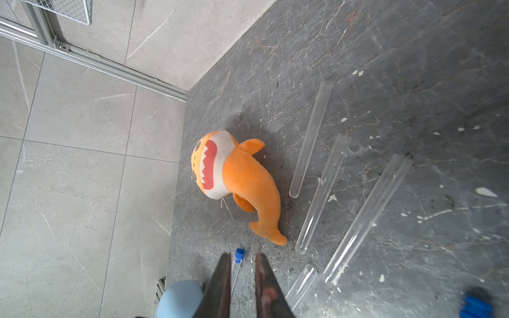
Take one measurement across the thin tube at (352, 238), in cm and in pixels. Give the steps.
Physical span ≈ 15.2 cm
Edges: (325, 282), (404, 157)
Apparent span = √((404 − 325)² + (282 − 157)²) = 148 px
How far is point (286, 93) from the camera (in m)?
0.293
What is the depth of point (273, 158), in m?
0.300
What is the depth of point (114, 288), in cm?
60.0
